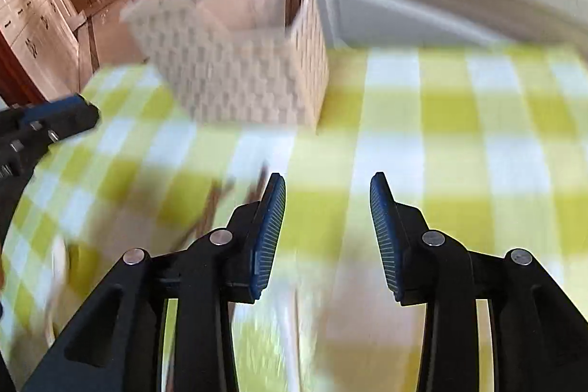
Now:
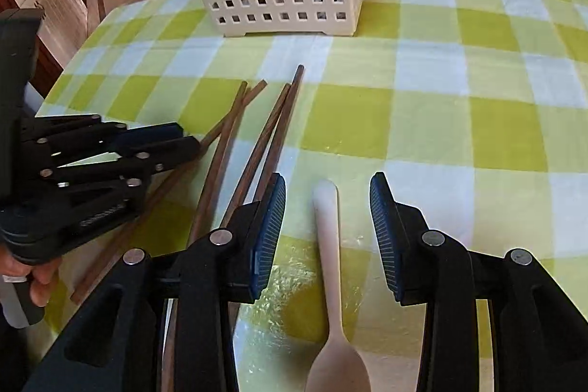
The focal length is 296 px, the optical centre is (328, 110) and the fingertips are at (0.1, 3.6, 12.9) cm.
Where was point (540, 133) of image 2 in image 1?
[493, 230]
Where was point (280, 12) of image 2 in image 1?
[244, 107]
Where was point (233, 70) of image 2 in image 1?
[206, 162]
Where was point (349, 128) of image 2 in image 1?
[307, 232]
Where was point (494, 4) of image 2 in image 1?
[461, 80]
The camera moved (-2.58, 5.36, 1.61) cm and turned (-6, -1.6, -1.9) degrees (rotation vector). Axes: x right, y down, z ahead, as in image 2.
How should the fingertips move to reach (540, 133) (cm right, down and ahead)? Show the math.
In image 1: (493, 230)
Lens distortion: too large to triangulate
Depth by eye ≈ 16.7 cm
Right of the camera ≈ 14.8 cm
Down from the camera ≈ 1.6 cm
Offset = (right, down, depth) - fingertips = (14.8, 1.6, 16.7) - (0.1, 3.6, 12.9) = (14.7, -2.0, 3.8) cm
Between the fingers? no
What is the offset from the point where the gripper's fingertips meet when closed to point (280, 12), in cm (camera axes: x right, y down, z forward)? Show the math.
In image 1: (244, 107)
Lens distortion: too large to triangulate
Depth by eye ≈ 24.2 cm
Right of the camera ≈ -4.2 cm
Down from the camera ≈ -8.5 cm
Offset = (right, down, depth) - fingertips = (-4.2, -8.5, 24.2) - (0.1, 3.6, 12.9) = (-4.3, -12.1, 11.3) cm
Between the fingers? no
